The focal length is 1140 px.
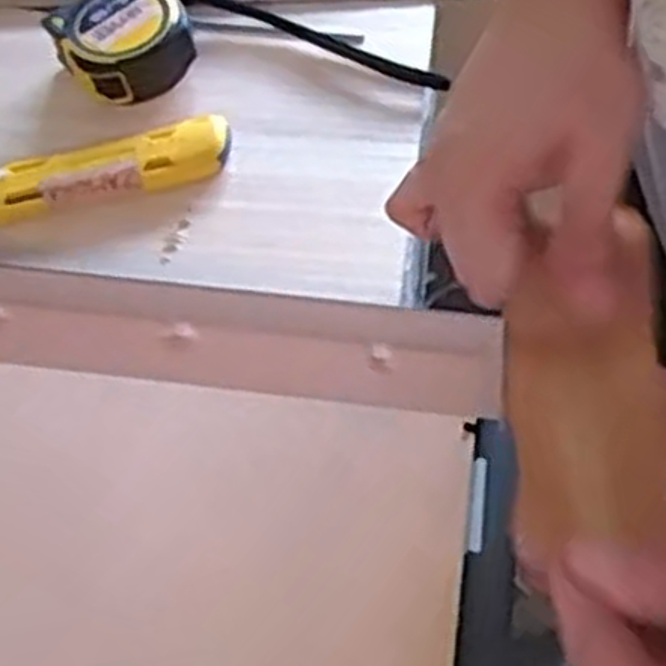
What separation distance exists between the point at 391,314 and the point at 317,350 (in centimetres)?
3.8

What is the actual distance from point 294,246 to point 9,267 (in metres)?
0.137

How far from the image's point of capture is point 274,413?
0.506 meters

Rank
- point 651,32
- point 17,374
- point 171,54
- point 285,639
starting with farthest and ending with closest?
point 171,54, point 17,374, point 285,639, point 651,32

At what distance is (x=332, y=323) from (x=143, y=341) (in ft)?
0.282

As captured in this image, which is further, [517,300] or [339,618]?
[339,618]

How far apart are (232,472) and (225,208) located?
0.154 m

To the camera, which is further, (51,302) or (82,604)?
(51,302)

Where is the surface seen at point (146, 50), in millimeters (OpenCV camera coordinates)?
(-98, -148, 595)

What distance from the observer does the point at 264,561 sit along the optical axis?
0.478 metres

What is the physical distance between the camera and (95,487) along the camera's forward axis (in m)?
0.497

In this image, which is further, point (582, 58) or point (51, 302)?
point (51, 302)

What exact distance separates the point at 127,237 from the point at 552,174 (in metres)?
0.262

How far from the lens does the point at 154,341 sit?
1.714 ft

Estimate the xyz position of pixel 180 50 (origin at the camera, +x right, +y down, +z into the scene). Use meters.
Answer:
(-0.082, -0.152, 0.610)

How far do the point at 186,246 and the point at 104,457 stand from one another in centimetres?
12.4

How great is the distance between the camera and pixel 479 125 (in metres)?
0.384

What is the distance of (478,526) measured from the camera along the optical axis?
1.549 feet

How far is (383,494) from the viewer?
1.594 ft

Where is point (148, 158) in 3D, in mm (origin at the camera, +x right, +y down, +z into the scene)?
(-94, -89, 583)

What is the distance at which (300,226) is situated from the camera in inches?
22.81

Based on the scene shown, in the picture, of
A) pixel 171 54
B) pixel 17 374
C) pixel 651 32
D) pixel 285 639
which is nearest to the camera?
pixel 651 32

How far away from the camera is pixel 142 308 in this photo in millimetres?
532
